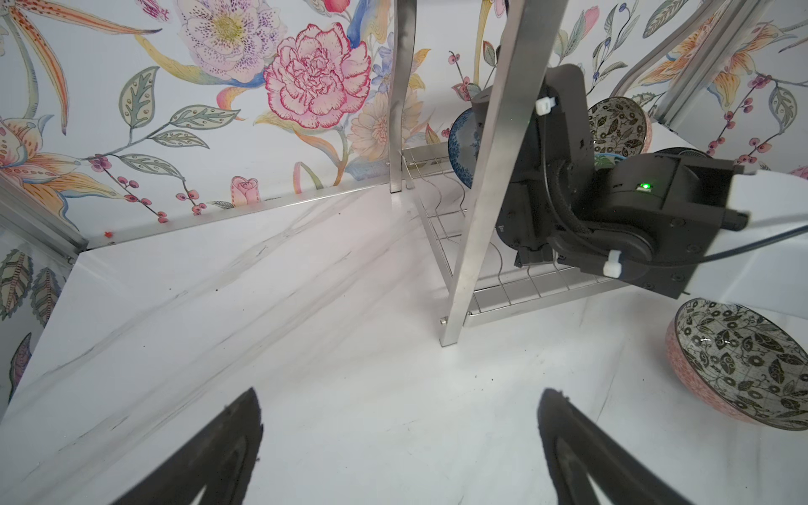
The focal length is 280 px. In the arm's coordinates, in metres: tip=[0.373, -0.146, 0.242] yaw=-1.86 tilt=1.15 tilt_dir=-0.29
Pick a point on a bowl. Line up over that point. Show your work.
Bowl: pixel (736, 360)
Spot straight below the gripper: (401, 466)
Gap right in the picture ~ 0.367 m
Gap up in the picture ~ 0.081 m
Picture right, in the arm's axes = (cos(yaw), sin(yaw)) = (cos(-1.86), sin(-1.86)) = (-0.285, -0.958)
Picture up, in the arm's axes = (-sin(yaw), cos(yaw)) = (0.958, -0.285)
Move = gap right * picture right + gap up * picture up = 0.367 * (-0.285, -0.958) + 0.081 * (0.958, -0.285) = (-0.027, -0.375) m
New position = tip + move = (0.373, -0.146) + (-0.027, -0.375) = (0.346, -0.521) m
Distance to move = sqrt((-0.027)**2 + (-0.375)**2) = 0.376 m
Lined up to begin with (within 0.02 m)? 0.376 >= 0.02, so no
